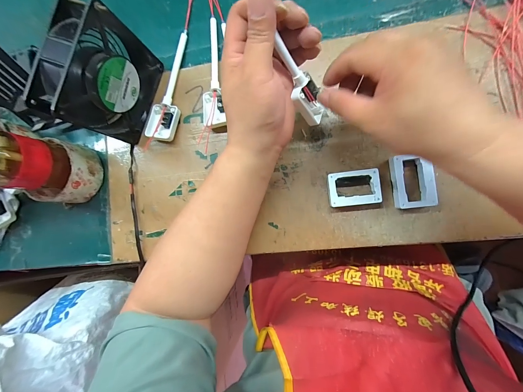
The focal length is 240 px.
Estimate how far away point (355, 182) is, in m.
0.278
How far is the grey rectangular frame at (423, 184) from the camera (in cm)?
27.6
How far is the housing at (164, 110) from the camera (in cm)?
32.7
